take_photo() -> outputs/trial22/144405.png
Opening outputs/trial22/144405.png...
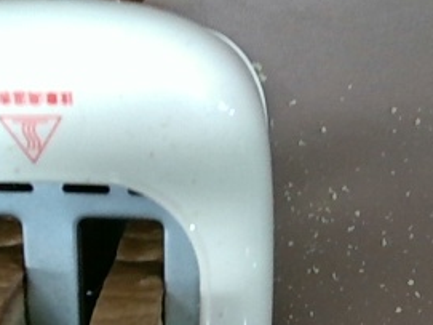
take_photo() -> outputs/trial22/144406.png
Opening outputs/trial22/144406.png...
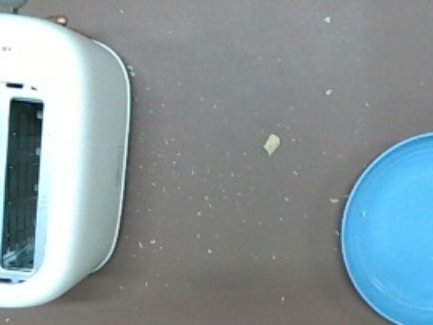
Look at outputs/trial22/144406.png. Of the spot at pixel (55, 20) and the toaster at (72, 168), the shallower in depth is the toaster at (72, 168).
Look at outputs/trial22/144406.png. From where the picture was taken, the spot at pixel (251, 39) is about 61.1 centimetres away.
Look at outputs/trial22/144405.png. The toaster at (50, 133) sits 17.1 centimetres from the camera.
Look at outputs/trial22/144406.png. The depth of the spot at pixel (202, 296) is 62.6 centimetres.
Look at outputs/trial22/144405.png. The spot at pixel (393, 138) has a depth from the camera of 32.9 centimetres.
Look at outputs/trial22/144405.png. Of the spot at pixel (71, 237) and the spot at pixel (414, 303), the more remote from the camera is the spot at pixel (414, 303).
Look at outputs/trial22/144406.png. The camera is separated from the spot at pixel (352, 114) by 60.9 centimetres.
